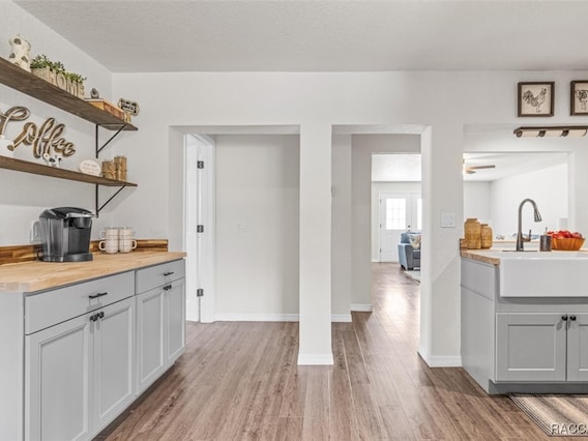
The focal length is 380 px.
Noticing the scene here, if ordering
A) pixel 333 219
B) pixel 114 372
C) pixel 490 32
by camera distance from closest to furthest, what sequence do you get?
1. pixel 114 372
2. pixel 490 32
3. pixel 333 219

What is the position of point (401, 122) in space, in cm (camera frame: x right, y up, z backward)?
(86, 79, -304)

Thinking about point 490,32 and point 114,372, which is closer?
point 114,372

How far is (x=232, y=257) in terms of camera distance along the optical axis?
436cm

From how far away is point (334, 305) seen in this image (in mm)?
4404

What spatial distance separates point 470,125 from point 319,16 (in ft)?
5.23

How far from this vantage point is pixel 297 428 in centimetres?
210

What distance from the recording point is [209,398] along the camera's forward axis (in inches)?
96.7

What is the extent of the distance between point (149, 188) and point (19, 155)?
1037 millimetres

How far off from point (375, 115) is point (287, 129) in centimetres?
73

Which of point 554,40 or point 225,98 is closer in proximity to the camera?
point 554,40

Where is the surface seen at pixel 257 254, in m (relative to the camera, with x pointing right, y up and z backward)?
(-0.42, -0.39, -4.34)

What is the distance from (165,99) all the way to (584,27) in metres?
2.97

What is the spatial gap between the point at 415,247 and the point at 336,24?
7.25 metres

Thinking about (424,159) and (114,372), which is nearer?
(114,372)

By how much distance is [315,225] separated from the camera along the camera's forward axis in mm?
3064

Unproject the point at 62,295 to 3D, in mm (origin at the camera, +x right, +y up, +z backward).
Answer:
(-994, -323, -1630)

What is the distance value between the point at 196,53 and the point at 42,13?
3.03ft

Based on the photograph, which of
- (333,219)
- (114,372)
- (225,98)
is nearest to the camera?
(114,372)

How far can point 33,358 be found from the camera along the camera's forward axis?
1.47 m

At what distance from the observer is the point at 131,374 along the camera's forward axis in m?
2.20

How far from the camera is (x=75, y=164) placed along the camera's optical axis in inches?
105

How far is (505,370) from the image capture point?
242cm
